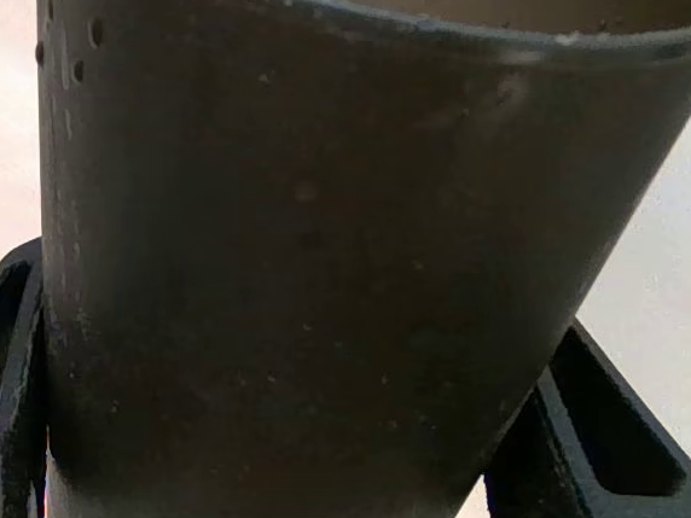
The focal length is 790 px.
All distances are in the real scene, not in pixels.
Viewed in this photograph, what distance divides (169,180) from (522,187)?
0.091ft

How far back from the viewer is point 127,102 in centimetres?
6.2

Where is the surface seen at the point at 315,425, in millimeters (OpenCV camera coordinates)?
(-3, 16, 76)

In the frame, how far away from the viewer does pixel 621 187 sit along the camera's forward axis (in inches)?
2.85

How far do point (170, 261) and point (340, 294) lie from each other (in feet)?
0.049

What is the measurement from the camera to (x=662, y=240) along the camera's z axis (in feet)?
0.807

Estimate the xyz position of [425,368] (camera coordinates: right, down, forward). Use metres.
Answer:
(0.007, 0.010, 0.075)

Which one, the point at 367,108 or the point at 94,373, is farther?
the point at 94,373

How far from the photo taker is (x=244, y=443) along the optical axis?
0.078 metres

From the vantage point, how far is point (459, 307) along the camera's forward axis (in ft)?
0.235

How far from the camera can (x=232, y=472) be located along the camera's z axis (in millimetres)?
80

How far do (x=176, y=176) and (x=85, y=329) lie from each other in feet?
0.085

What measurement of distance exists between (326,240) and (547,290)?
0.077ft

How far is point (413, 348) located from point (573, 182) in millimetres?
19

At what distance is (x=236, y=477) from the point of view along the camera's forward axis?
3.18 inches

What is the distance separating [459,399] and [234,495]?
25 mm

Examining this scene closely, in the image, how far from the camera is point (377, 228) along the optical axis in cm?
6.4

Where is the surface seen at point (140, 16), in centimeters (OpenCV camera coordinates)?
(-1.6, -1.9, 5.9)

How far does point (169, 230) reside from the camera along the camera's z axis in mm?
66
